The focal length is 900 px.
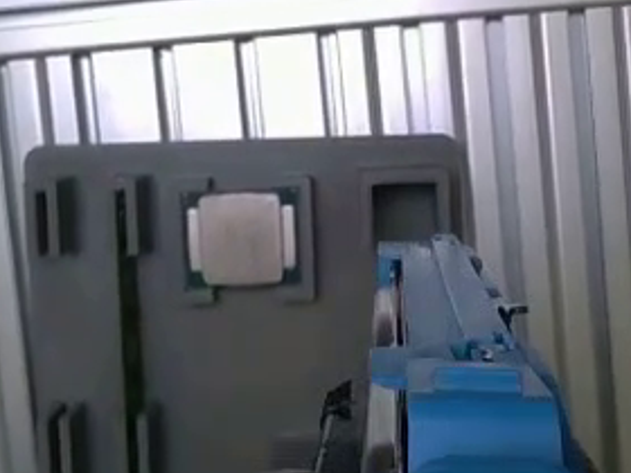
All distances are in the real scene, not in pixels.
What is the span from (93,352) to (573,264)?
0.23 metres

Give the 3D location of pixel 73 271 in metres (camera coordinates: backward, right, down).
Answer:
(-0.429, -0.113, 0.016)

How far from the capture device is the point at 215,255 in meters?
0.41

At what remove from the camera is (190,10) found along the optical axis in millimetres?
421

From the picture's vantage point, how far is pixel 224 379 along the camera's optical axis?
0.43 meters

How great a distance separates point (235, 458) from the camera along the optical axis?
0.44 meters

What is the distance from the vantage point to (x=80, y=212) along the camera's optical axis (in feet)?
1.39

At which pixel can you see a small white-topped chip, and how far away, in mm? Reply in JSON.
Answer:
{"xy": [244, 239], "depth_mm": 411}

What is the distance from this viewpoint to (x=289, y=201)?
0.41 metres

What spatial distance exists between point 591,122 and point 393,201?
10.3cm

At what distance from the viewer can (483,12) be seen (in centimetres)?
41.4

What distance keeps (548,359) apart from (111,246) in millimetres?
214

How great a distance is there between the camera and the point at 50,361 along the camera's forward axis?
0.44 metres

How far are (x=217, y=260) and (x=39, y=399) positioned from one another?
11.3cm

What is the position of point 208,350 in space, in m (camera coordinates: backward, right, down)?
(-0.431, -0.050, 0.053)

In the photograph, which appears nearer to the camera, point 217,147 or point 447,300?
point 447,300

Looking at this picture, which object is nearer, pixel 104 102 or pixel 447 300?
pixel 447 300
